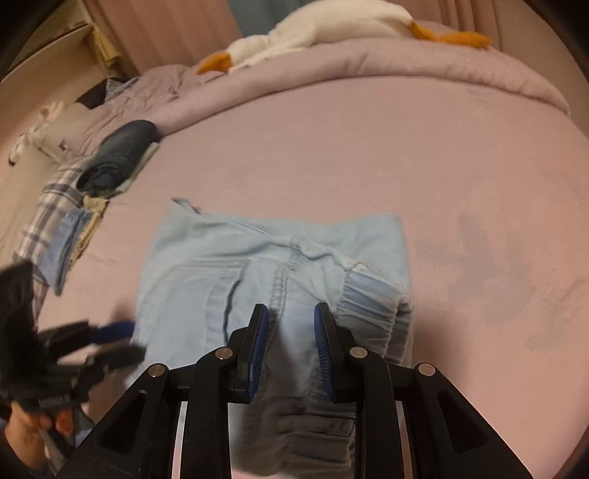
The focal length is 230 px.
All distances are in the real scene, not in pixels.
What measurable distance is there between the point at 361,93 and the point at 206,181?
275mm

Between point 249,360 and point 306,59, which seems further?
point 306,59

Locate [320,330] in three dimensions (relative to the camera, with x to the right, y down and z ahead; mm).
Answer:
(11, 34, 94)

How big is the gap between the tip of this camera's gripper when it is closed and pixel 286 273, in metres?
0.03

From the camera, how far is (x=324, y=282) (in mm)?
126

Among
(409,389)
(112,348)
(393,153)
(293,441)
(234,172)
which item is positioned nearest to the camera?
(409,389)

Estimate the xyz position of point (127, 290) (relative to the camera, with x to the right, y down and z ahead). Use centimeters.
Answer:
(-19.3, 4.4, 20.7)

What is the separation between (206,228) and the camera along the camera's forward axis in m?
0.17

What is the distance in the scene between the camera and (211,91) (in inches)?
15.77

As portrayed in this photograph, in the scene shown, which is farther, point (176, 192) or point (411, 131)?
point (176, 192)

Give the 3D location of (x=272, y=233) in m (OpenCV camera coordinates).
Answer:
(-0.016, -0.013, 0.158)

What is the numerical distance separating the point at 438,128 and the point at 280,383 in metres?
0.29

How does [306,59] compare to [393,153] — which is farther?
[306,59]

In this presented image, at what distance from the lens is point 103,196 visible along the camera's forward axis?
1.248 ft

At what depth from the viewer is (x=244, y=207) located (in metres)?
0.21

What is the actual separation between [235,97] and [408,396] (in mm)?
543

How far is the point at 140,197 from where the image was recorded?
33.4cm

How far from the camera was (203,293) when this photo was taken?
5.67 inches

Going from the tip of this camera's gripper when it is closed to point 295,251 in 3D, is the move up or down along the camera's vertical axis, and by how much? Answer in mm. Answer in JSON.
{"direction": "up", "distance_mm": 37}

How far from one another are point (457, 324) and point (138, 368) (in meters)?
0.23

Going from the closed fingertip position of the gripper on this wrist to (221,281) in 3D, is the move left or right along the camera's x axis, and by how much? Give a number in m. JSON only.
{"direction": "left", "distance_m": 0.050}

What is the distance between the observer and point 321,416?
0.300 ft

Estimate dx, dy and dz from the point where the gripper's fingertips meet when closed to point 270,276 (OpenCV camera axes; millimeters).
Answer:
(-17, -22, 9)

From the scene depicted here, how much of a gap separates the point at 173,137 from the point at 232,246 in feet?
1.65

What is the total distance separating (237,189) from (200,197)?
54mm

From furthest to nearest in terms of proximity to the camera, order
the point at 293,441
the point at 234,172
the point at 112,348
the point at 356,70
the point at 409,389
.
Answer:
the point at 356,70 → the point at 234,172 → the point at 112,348 → the point at 293,441 → the point at 409,389

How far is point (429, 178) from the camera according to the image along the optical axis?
0.542 feet
